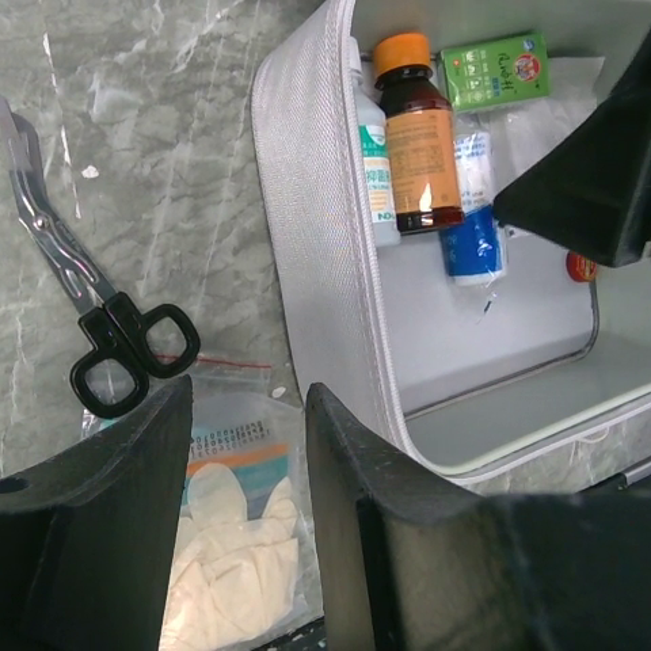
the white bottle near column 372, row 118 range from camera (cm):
24.2
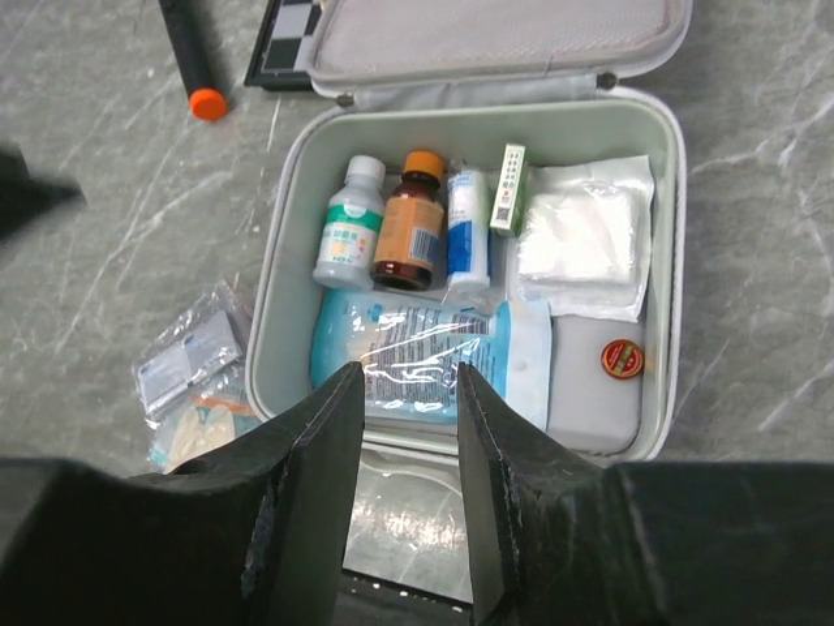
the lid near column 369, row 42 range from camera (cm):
35.4
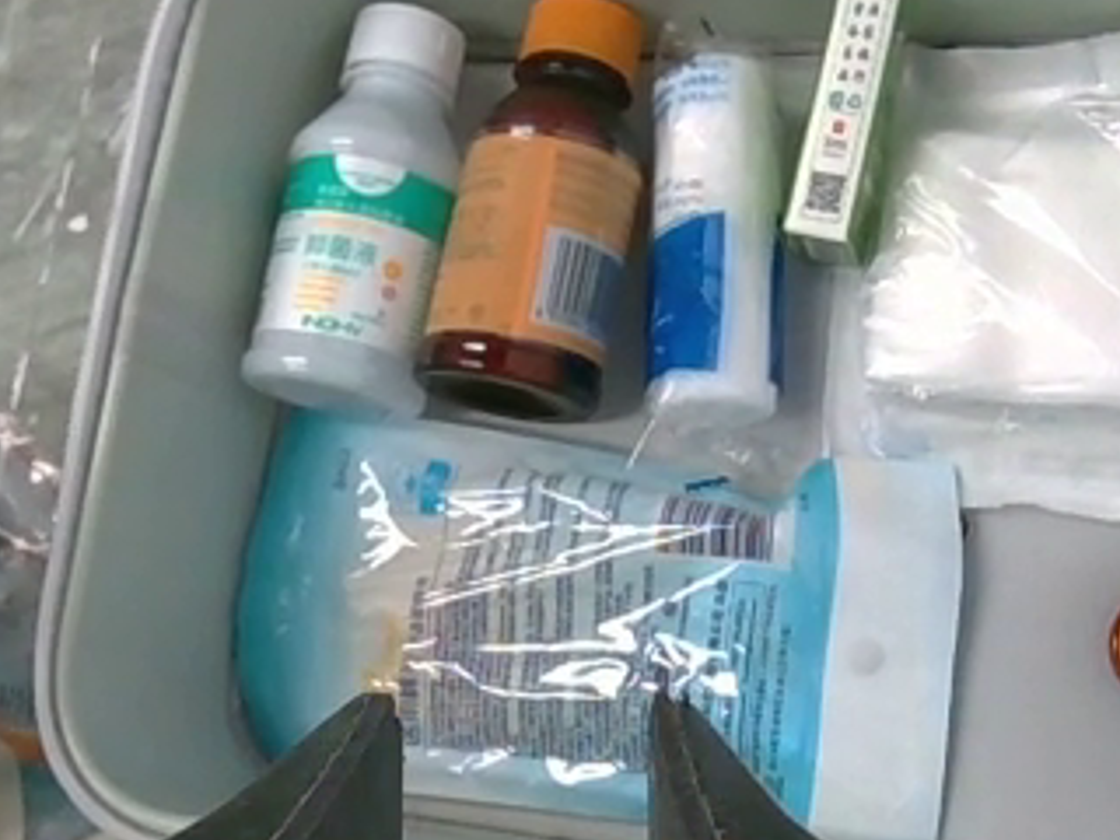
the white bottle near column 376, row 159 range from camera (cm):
32.8
